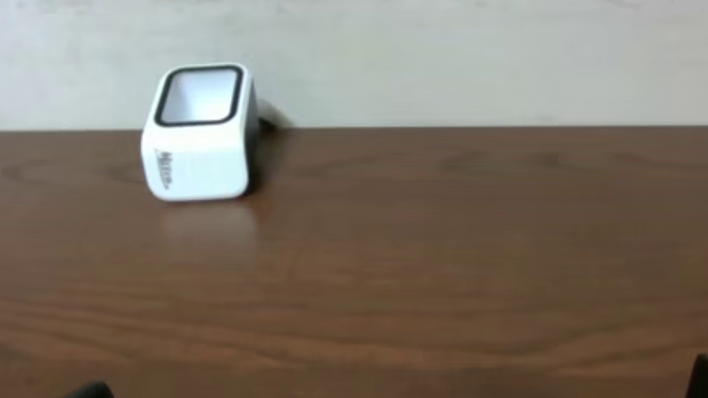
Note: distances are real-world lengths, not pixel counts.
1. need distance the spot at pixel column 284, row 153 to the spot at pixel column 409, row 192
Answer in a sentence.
The actual distance between the spot at pixel column 284, row 153 and the spot at pixel column 409, row 192 is close to 5.9 inches.
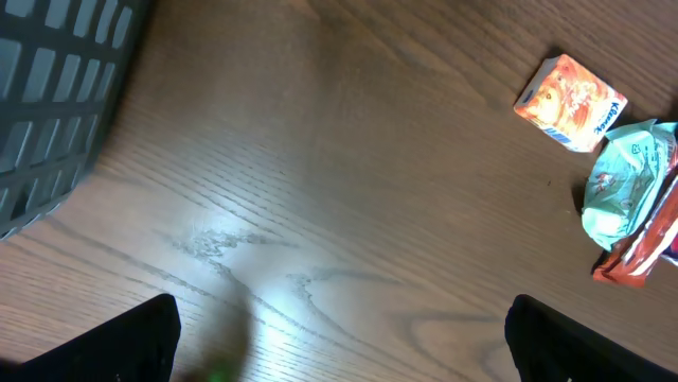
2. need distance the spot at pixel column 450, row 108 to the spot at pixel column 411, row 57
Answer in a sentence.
The actual distance between the spot at pixel column 450, row 108 and the spot at pixel column 411, row 57 is close to 2.2 inches.
